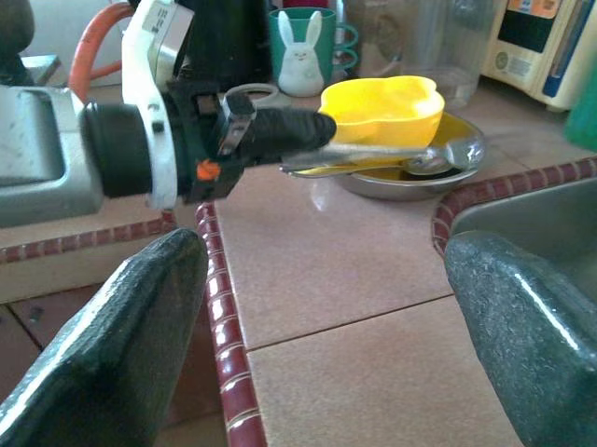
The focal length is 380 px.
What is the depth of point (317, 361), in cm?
19.9
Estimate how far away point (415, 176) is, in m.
0.320
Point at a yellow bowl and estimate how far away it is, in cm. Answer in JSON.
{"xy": [396, 111], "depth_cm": 36.0}
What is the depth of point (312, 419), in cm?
17.6
